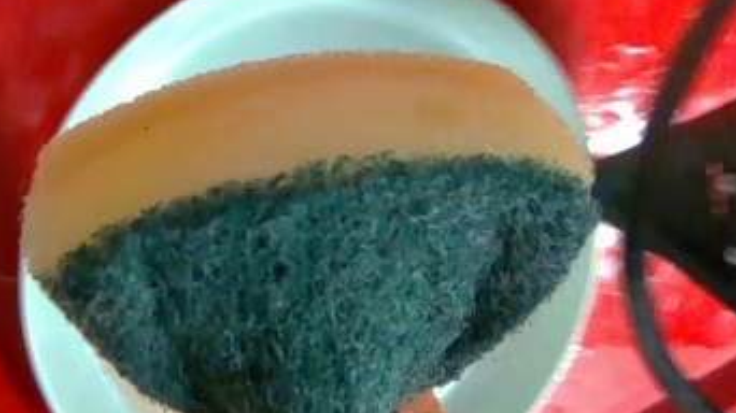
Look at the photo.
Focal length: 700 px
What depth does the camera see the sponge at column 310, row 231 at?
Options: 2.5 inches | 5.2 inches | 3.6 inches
2.5 inches

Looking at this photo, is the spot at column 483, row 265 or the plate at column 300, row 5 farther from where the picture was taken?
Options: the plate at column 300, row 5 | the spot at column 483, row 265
the plate at column 300, row 5

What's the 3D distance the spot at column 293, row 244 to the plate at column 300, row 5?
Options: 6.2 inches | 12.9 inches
6.2 inches

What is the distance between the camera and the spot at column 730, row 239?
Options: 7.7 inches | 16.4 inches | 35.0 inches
7.7 inches

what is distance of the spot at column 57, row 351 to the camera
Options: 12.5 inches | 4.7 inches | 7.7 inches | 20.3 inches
7.7 inches

